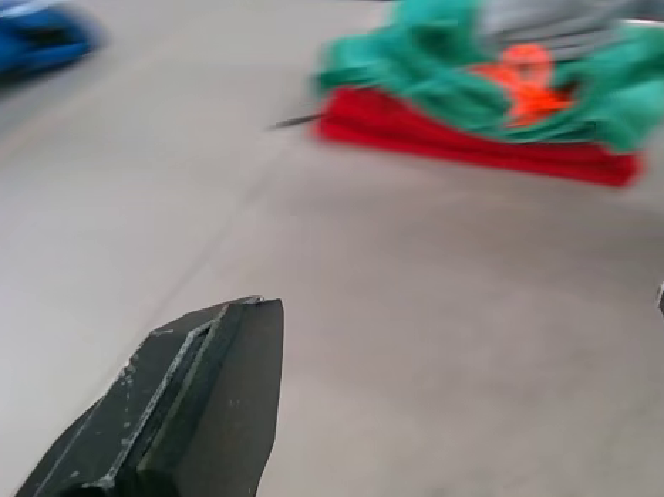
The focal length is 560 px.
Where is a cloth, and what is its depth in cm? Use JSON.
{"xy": [360, 117], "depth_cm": 39.7}
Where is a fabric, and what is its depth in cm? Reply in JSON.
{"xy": [569, 10], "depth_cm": 38.0}
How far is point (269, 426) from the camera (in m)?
0.091
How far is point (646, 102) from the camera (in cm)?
35.0
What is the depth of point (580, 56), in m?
0.377
